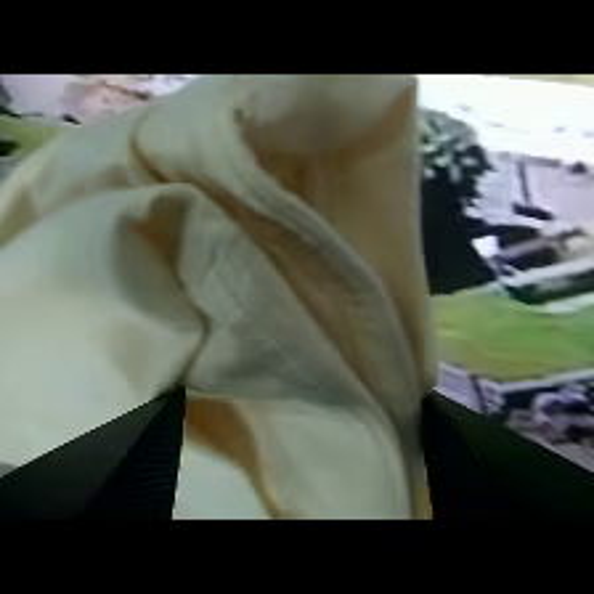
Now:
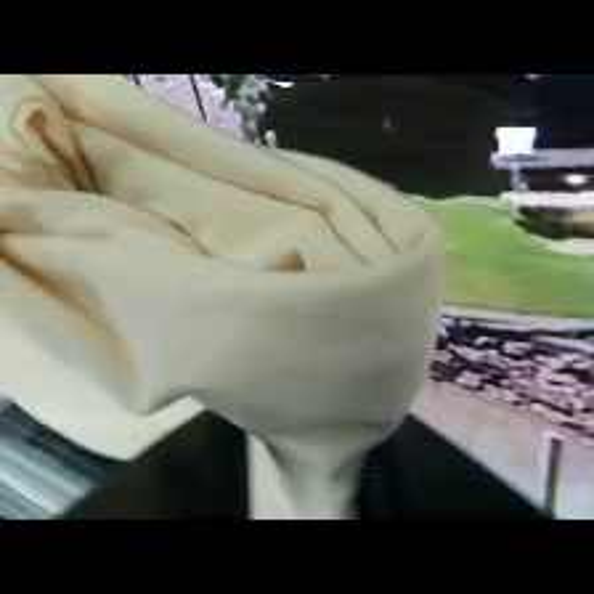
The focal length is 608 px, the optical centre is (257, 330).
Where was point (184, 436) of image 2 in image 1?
on the gripper
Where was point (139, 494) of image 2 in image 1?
on the gripper
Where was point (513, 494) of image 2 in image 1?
on the gripper
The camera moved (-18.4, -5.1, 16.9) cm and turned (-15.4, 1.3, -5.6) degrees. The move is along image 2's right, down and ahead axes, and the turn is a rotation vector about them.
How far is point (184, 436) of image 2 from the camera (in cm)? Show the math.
Match in image 1: it moves with the camera, so can't triangulate
Depth by eye ~ 13.9 cm
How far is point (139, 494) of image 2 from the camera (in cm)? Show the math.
Match in image 1: it moves with the camera, so can't triangulate
Depth by eye ~ 11.2 cm
